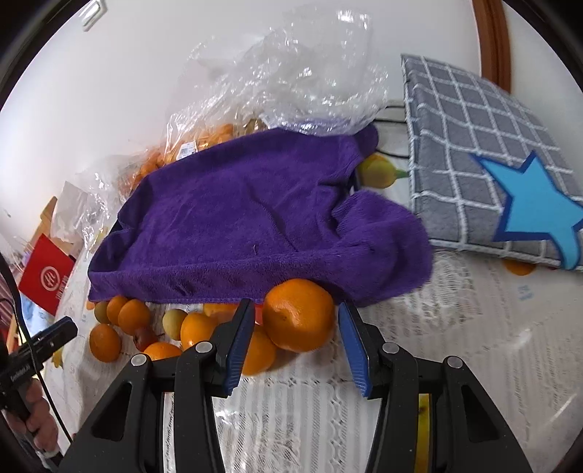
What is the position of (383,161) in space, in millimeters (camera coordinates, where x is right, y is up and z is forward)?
(96, 96, 222)

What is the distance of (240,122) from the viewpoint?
1.034ft

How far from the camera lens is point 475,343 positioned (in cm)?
9.7

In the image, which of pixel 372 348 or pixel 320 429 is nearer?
pixel 372 348

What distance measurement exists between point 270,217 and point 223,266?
7.2 centimetres

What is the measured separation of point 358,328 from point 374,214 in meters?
0.073

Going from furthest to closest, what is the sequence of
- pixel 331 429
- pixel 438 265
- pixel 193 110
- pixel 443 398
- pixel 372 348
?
pixel 193 110, pixel 438 265, pixel 331 429, pixel 372 348, pixel 443 398

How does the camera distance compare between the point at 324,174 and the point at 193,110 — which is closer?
the point at 324,174

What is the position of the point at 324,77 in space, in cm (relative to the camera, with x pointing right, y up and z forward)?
(3.6, 21.8, 22.6)

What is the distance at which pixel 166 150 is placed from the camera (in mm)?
371

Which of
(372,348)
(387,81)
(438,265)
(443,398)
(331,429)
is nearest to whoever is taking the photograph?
(443,398)

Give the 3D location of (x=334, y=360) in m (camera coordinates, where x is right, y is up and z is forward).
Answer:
(0.023, -0.067, 0.121)

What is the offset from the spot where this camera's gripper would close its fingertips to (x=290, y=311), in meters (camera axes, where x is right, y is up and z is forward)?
(-0.004, 0.003, -0.016)

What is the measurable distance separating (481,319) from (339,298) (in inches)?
3.95

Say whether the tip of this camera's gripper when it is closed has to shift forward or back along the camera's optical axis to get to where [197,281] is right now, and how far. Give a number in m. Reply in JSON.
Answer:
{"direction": "forward", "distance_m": 0.024}

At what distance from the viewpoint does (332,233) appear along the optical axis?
158mm

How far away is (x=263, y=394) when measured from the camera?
118 mm

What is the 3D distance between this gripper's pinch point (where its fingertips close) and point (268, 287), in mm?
27

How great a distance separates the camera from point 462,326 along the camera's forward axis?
4.17 inches

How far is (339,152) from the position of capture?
0.205m

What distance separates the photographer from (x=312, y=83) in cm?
24.0

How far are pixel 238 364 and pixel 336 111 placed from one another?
0.876 ft

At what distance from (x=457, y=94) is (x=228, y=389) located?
1.175ft

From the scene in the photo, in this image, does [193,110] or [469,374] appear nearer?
[469,374]

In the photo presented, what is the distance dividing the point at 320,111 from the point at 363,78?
2.79 inches

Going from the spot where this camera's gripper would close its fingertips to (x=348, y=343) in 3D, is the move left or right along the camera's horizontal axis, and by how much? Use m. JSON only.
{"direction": "right", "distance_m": 0.022}

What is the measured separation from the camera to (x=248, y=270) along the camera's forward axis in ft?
0.451
